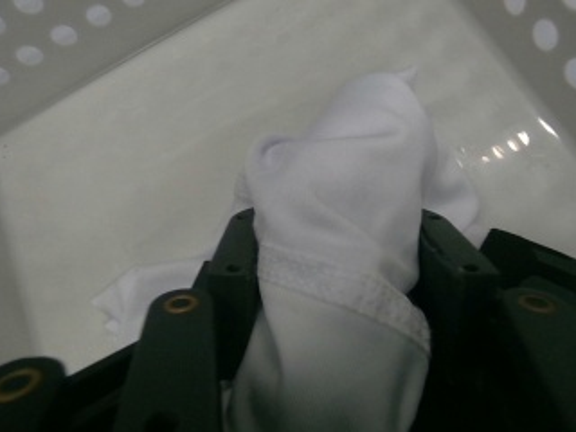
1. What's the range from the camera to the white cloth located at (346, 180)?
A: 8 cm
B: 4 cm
A
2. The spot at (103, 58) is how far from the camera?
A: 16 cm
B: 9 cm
A
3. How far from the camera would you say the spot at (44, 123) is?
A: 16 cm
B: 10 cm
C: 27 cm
A
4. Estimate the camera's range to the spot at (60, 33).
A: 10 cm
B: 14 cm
B
